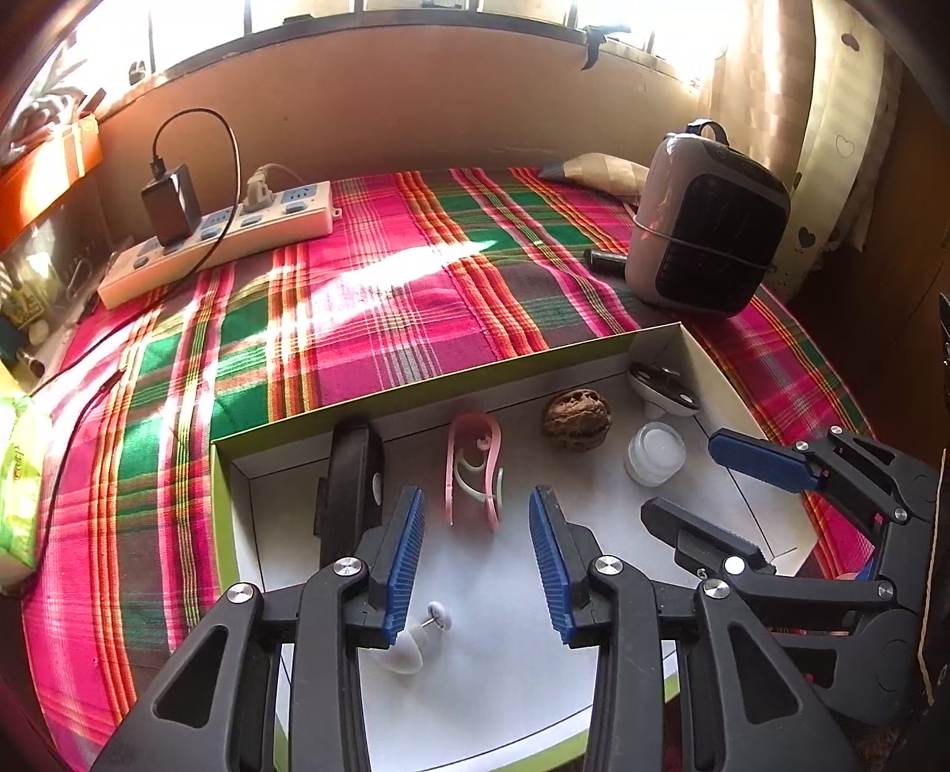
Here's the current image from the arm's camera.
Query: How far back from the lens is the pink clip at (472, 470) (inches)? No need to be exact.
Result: That's 6 inches.
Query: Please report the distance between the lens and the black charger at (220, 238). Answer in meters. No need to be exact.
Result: Its depth is about 0.22 meters.
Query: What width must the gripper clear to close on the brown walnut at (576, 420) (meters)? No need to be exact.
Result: Roughly 0.03 meters.
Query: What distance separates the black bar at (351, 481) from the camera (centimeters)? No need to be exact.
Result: 12 centimeters, roughly.
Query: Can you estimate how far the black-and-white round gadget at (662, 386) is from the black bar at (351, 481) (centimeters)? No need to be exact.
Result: 15 centimeters or so.
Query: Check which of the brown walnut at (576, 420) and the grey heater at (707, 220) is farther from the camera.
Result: Farther: the grey heater
